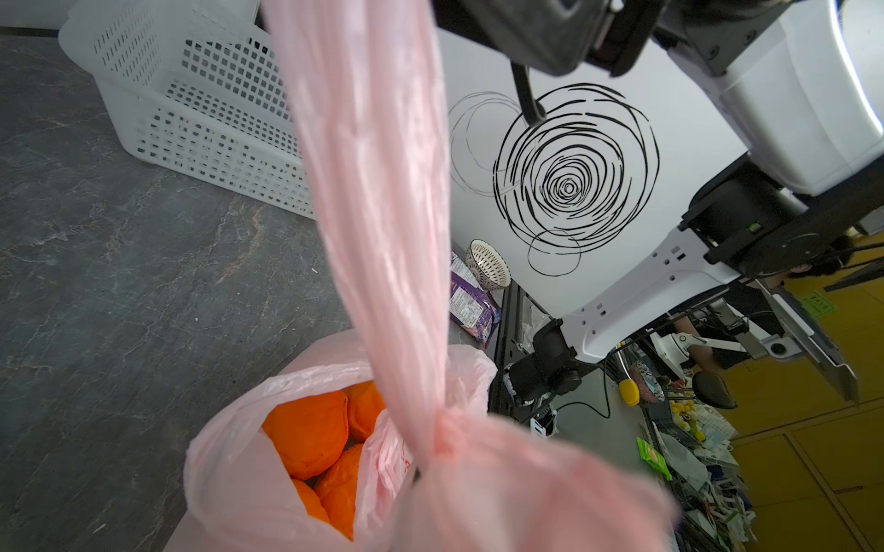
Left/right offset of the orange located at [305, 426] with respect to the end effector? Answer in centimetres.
10.6 to the left
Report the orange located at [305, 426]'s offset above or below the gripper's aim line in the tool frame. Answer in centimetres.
12.2 down
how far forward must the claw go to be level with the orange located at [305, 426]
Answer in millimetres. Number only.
108
